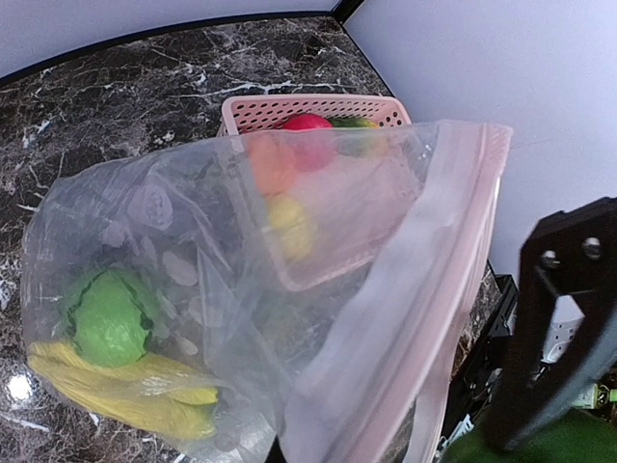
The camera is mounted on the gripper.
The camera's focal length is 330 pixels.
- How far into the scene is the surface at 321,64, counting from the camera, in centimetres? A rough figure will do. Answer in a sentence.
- The depth of the surface at 321,64 is 53 cm.
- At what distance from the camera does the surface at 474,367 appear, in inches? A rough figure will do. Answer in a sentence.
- The surface at 474,367 is at a depth of 20 in.
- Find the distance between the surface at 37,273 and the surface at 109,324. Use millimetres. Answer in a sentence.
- From the surface at 37,273 to the surface at 109,324 it is 119 mm.
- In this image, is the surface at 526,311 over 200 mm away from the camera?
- No
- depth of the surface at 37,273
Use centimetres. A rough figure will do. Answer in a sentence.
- The distance between the lens and the surface at 37,273 is 26 cm.
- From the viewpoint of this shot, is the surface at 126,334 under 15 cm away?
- No
